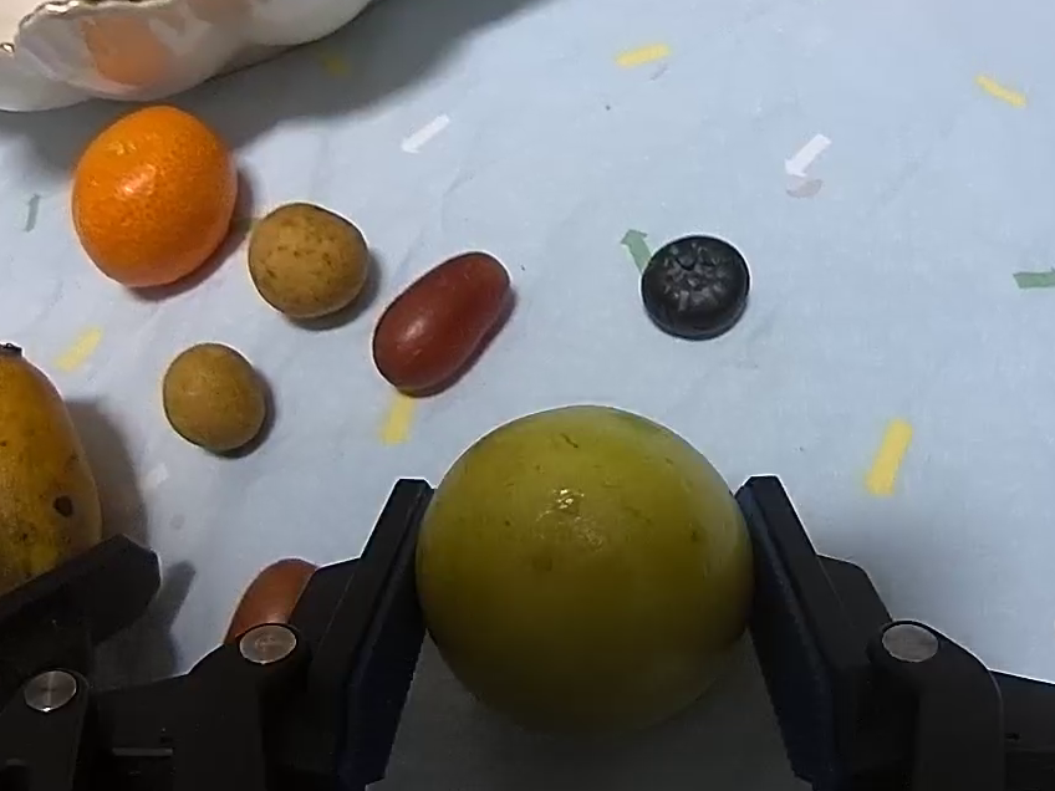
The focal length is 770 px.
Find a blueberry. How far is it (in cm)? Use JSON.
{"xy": [694, 284], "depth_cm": 14.9}
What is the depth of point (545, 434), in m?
0.097
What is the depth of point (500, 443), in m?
0.099
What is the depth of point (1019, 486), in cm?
12.6
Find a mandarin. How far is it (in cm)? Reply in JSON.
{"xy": [154, 188], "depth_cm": 15.7}
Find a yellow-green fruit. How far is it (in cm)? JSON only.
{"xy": [584, 559], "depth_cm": 8.4}
